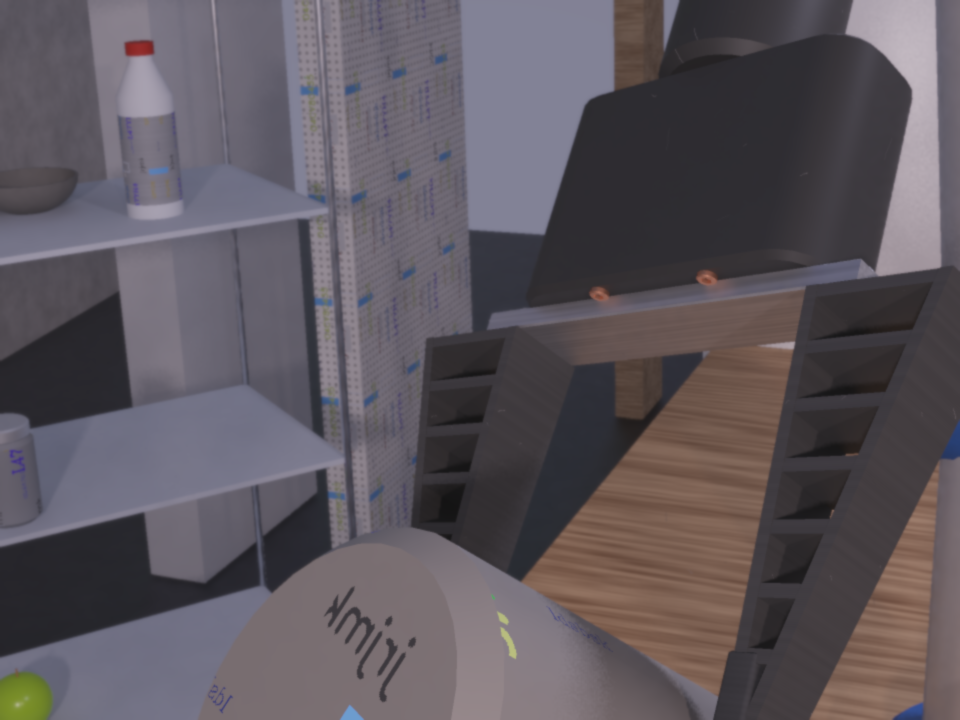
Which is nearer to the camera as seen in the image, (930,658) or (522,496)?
(522,496)

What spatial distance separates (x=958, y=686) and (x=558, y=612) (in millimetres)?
346

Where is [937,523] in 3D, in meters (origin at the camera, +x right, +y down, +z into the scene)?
(0.178, 0.064, 0.597)

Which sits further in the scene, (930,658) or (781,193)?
(930,658)

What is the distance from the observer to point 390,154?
223.7 centimetres

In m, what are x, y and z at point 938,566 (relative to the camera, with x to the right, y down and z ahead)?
(0.178, 0.080, 0.596)

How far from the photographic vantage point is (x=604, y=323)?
0.390 metres

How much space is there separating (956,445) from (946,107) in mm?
129

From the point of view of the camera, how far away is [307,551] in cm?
288.9

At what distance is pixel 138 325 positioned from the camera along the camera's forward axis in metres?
2.647

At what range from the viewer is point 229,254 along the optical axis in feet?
9.000

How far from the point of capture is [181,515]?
2.742m

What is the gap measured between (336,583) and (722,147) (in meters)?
0.147

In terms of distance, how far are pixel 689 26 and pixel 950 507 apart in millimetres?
264

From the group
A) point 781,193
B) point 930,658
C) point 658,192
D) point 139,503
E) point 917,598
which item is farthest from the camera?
point 139,503

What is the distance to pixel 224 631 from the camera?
1.981 m

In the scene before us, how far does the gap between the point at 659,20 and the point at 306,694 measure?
3.138 m

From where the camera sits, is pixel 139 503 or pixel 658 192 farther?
pixel 139 503

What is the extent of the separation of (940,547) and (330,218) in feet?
3.757

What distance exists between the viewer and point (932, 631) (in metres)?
0.606

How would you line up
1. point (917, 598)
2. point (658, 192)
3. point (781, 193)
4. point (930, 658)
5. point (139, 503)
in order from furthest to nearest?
1. point (139, 503)
2. point (917, 598)
3. point (930, 658)
4. point (658, 192)
5. point (781, 193)

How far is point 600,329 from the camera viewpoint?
1.293 ft

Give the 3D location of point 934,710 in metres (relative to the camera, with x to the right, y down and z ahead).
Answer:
(0.181, 0.140, 0.612)
